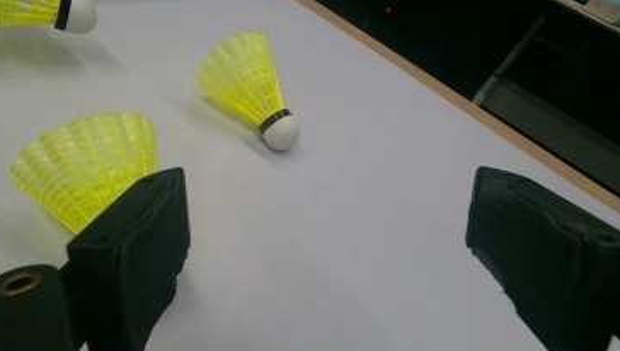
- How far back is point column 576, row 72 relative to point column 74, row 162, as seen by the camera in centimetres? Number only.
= 130.9
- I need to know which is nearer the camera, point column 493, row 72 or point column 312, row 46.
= point column 312, row 46
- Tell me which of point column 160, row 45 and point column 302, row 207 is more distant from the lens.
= point column 160, row 45
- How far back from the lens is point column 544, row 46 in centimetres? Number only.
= 147.3
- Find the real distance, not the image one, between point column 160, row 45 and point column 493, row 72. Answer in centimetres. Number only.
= 158.8
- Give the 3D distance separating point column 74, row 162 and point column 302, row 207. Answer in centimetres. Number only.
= 13.6
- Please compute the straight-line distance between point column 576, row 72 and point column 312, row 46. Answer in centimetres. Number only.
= 147.8
